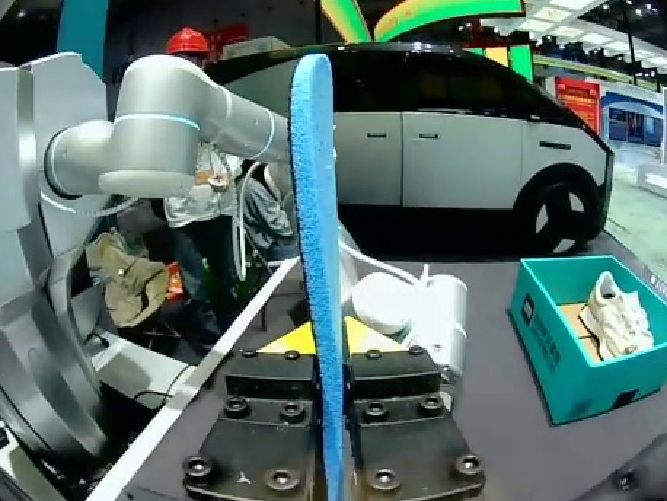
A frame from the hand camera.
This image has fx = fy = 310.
Which of these is closer to the viewer: the spot at pixel [522, 363] or the spot at pixel [149, 172]? Reply in plain English.
Answer: The spot at pixel [149, 172] is in front.
Judge whether the spot at pixel [134, 331] lies more than 300 cm away from the camera. True or false?
Answer: False
Is the spot at pixel [541, 227] in excess of 500 cm from the lens? True or false?
Answer: False
Looking at this photo, would you say the spot at pixel [469, 105] is nearer to the camera than the spot at pixel [242, 152]? True or false?
Answer: False
what is distance of the spot at pixel [246, 5] to the camera
In cm, please. Reply in plain English.
Answer: 372 cm or so.
Q: distance between the spot at pixel [541, 227] and the spot at pixel [522, 363] (cm)? Reply in plain English.
Answer: I get 250 cm.
